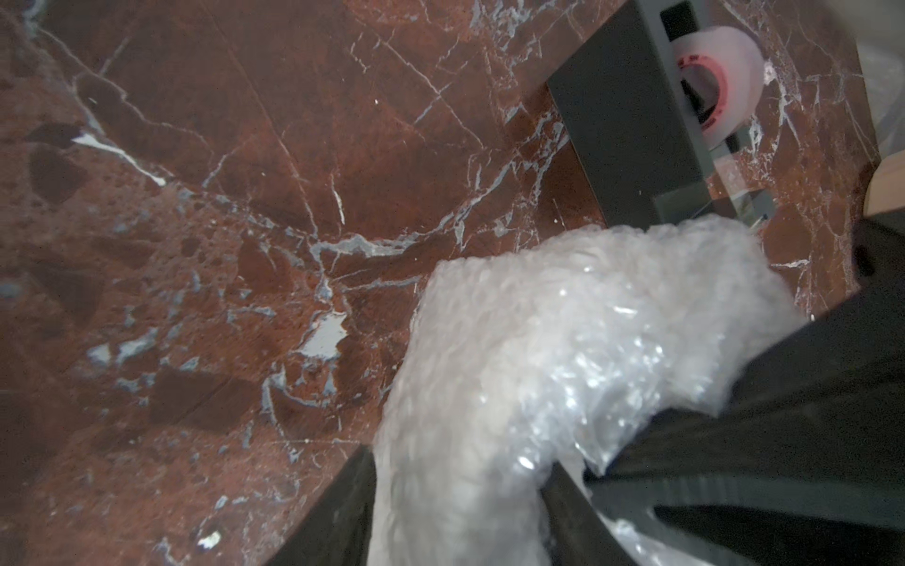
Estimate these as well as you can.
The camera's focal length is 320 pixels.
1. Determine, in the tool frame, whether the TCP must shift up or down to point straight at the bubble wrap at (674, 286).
You'd move up.
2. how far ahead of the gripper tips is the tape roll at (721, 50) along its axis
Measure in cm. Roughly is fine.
About 9cm.
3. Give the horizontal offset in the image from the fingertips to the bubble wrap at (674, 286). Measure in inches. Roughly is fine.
Looks like 2in to the right.
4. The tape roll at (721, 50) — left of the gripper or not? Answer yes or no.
No
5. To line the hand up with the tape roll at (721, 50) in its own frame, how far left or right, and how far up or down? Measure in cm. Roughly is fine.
Shift 11cm to the right and 11cm up.
